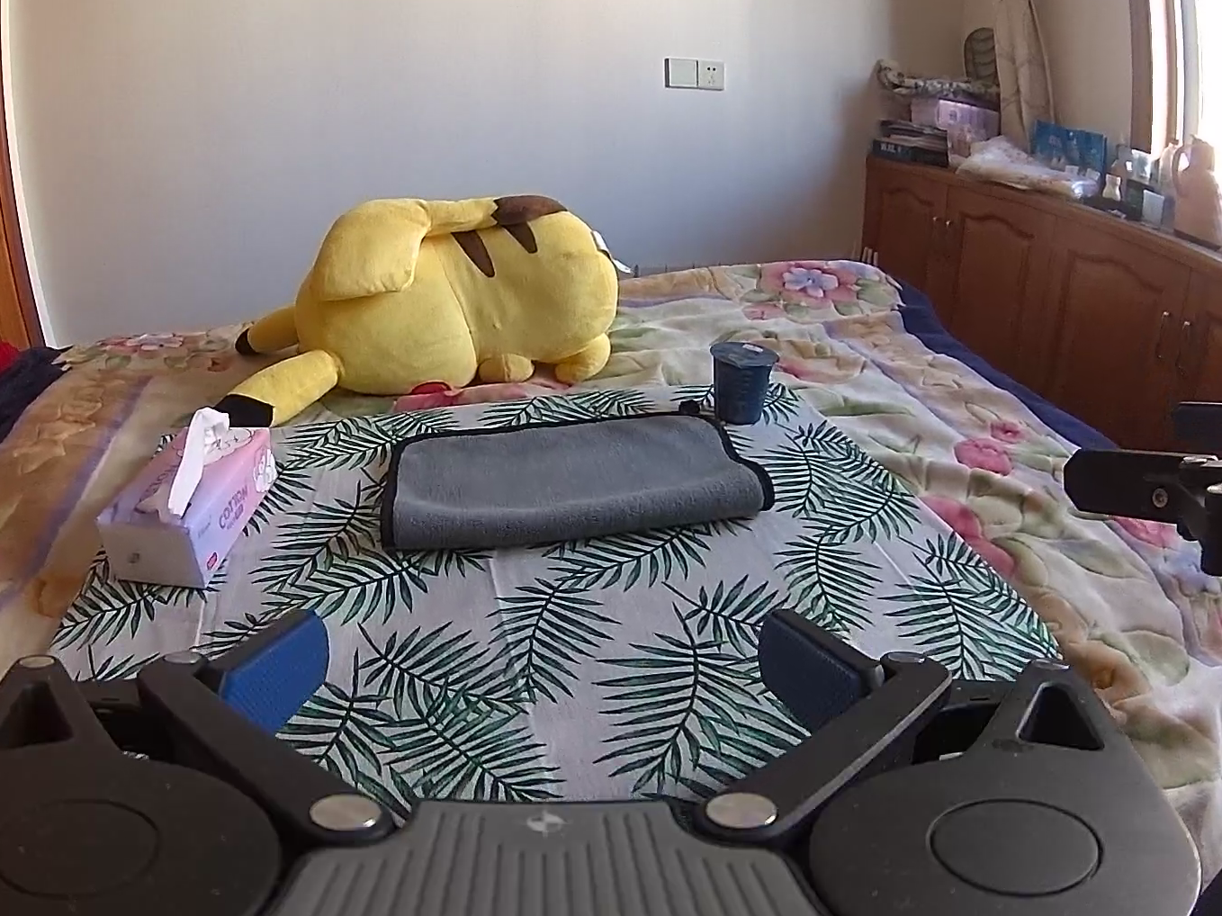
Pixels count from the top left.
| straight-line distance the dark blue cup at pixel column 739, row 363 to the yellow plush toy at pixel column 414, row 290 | 35.1 cm. |
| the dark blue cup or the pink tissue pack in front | The pink tissue pack. |
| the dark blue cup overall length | 8.0 cm. |
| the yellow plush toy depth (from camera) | 70.4 cm. |
